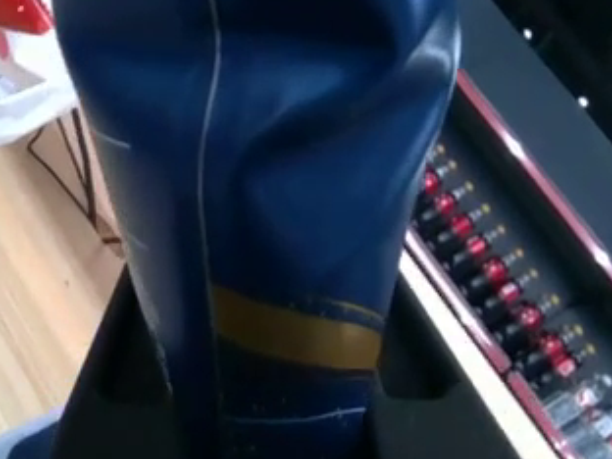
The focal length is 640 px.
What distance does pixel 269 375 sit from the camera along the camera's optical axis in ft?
0.220

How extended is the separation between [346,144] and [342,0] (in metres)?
0.011

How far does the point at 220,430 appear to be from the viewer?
0.234 feet

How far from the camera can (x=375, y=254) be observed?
6.2 centimetres

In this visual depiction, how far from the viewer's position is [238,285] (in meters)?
0.060

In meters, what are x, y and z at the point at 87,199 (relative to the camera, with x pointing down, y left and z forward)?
(-0.024, 0.170, 0.486)

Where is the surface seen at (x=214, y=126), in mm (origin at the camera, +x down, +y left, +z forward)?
(-8, 7, 51)

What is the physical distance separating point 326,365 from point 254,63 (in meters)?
0.032

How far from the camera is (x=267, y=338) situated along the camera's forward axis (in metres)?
0.064

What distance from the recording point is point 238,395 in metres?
0.068

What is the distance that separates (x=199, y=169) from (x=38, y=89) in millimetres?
243

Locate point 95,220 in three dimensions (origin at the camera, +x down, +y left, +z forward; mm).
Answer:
(-7, 160, 476)

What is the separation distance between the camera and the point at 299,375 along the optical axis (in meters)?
0.067

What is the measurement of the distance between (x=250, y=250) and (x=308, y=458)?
3.1 centimetres

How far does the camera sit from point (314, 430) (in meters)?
0.073

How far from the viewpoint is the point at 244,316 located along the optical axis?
0.204ft

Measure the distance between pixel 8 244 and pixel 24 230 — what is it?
0.030 metres
